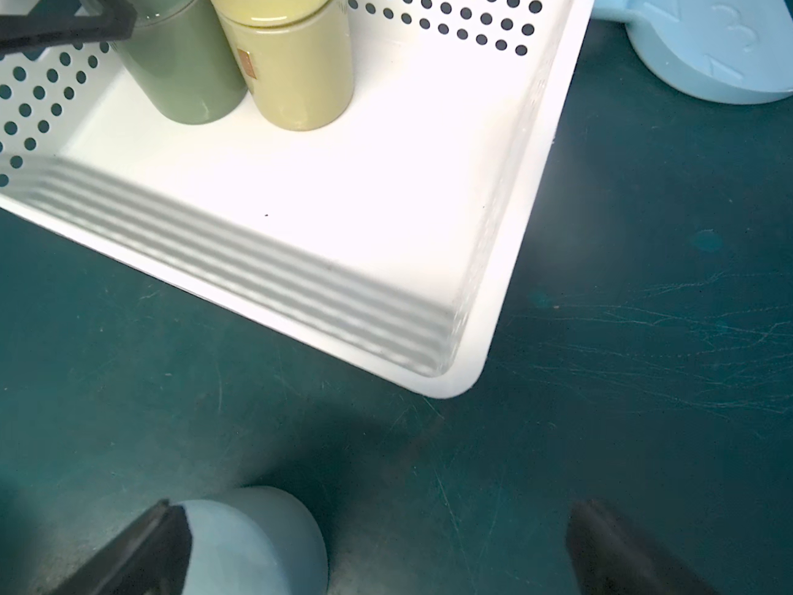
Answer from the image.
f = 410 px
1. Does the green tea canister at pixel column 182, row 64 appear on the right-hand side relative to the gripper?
nope
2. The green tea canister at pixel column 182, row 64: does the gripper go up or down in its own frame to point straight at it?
up
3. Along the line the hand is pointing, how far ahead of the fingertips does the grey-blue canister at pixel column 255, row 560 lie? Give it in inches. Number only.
1.2
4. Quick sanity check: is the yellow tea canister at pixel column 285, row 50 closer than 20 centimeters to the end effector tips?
nope
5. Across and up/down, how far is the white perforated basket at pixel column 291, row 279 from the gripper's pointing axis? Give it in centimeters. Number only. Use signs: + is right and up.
-5.5, -2.3
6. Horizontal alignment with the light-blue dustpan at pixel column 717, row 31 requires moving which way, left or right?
right
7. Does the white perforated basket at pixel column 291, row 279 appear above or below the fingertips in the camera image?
above
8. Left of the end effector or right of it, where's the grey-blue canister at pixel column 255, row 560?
left
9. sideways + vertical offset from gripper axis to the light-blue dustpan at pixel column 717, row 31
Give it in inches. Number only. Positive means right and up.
10.7, 4.7
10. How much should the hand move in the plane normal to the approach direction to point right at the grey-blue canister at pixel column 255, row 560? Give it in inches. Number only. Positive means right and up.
-1.7, -2.2
